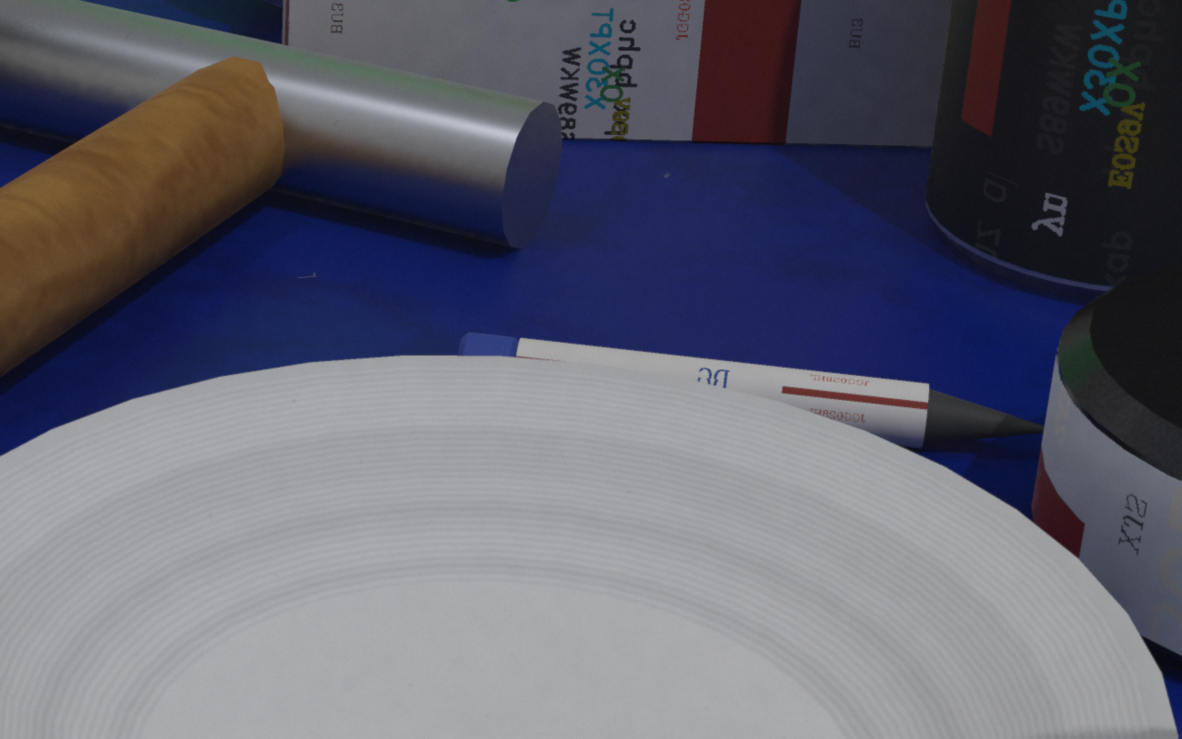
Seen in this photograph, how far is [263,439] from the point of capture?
15.73 inches

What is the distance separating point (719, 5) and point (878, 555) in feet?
0.608

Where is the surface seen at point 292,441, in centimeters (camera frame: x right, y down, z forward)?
(-4.2, 1.0, 40.1)

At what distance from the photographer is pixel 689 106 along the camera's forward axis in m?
0.554

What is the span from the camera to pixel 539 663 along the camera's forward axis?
376 millimetres

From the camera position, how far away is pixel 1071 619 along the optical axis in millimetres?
365

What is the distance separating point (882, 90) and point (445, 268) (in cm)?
10.9

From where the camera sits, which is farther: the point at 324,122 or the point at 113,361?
the point at 324,122

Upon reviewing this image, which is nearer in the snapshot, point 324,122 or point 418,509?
point 418,509

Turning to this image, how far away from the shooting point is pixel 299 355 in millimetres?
462

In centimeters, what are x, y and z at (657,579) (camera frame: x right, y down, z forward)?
(0.9, 2.9, 39.4)

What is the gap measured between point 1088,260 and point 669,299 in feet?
0.243

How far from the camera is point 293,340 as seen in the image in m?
0.467

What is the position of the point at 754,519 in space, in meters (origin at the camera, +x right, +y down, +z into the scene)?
(0.023, 0.021, 0.398)

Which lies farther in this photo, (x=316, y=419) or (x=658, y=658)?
(x=316, y=419)

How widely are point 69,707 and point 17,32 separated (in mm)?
205

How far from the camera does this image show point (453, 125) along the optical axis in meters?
0.495

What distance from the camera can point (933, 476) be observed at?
15.52 inches

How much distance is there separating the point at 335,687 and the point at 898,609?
76mm

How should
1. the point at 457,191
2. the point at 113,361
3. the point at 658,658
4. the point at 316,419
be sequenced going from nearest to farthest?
the point at 658,658 < the point at 316,419 < the point at 113,361 < the point at 457,191

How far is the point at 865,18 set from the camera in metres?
0.551

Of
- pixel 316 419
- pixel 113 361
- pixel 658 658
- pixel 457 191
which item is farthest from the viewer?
pixel 457 191
